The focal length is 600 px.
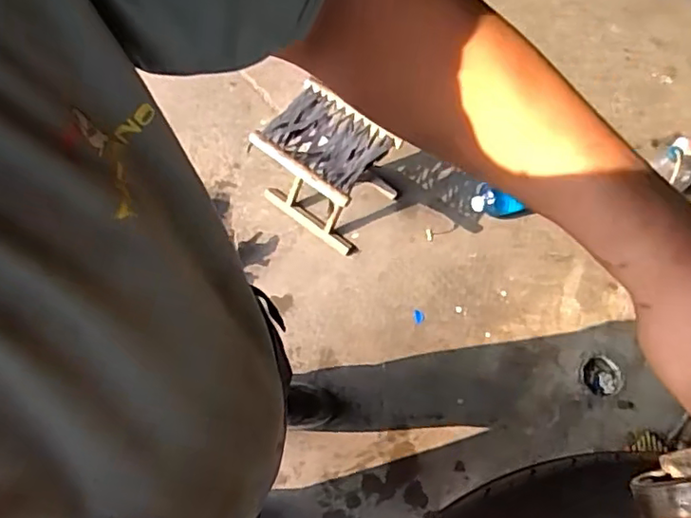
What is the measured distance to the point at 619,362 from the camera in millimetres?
1504

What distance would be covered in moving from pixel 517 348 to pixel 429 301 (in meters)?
0.255

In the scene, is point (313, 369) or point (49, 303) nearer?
point (49, 303)

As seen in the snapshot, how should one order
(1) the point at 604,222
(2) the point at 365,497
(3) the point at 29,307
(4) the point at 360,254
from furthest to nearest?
(4) the point at 360,254 → (2) the point at 365,497 → (1) the point at 604,222 → (3) the point at 29,307

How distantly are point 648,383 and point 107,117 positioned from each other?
1.514m

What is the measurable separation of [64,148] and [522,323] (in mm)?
1441

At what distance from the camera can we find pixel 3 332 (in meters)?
0.229

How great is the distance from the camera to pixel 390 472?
4.685ft

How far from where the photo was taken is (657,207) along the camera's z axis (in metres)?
0.298

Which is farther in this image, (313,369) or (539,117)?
(313,369)

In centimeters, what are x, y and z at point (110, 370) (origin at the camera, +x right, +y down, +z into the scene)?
(-11.0, 5.3, 28.7)

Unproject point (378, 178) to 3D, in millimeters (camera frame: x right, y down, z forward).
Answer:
(92, -225, 1684)

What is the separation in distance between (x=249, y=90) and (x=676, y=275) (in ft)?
5.310

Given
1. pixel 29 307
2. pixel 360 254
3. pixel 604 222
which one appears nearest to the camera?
pixel 29 307

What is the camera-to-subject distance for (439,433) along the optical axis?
1.460 m

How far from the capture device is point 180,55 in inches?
12.76

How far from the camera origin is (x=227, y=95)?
5.833ft

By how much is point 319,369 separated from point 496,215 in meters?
0.637

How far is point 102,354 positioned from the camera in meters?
0.279

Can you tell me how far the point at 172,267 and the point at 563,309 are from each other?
1396 mm

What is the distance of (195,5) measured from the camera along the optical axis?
0.289 metres

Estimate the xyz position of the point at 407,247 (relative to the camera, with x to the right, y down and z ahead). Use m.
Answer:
(0.169, -0.032, 1.631)

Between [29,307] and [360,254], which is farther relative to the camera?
[360,254]
